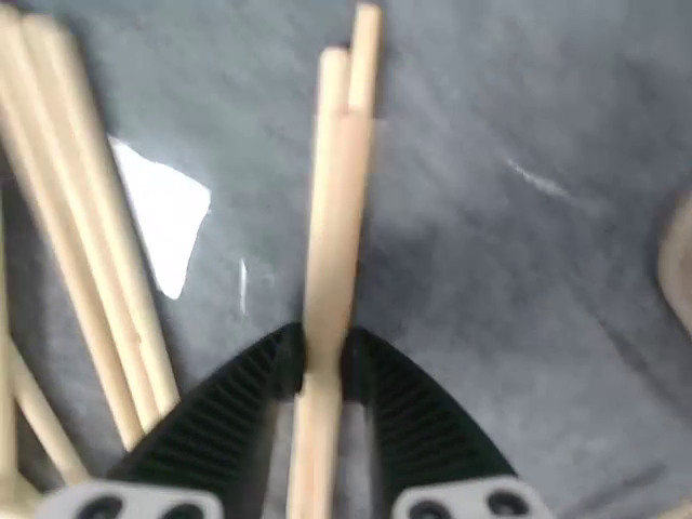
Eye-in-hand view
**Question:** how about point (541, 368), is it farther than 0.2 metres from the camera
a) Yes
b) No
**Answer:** b

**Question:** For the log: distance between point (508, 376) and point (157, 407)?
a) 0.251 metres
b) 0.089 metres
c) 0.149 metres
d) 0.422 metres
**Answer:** b

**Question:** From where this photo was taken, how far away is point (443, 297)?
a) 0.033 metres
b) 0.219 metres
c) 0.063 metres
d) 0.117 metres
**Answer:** d

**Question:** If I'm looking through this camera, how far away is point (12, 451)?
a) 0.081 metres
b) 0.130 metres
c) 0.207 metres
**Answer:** b

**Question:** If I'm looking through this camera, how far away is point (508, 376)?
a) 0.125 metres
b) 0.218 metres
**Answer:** a

